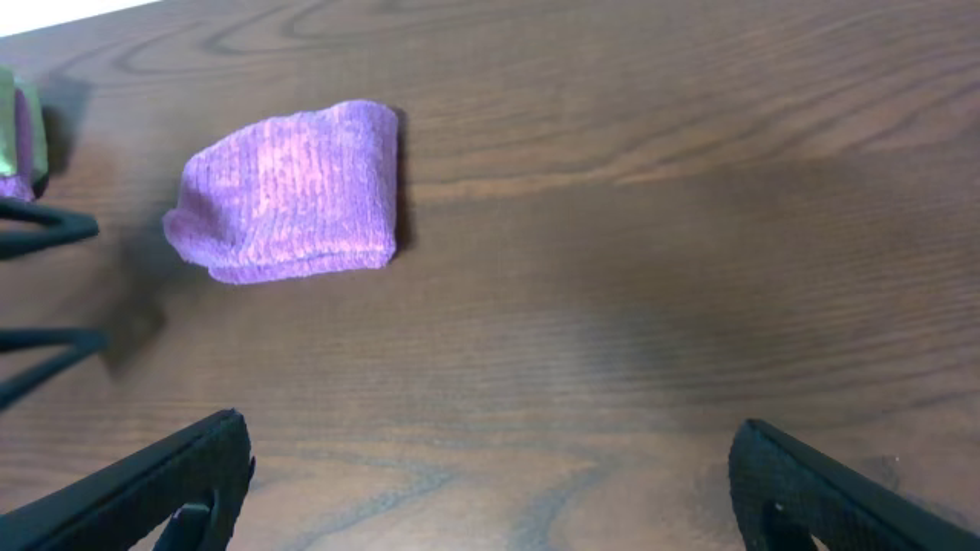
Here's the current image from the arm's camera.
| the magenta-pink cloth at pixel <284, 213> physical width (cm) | 15.8 |
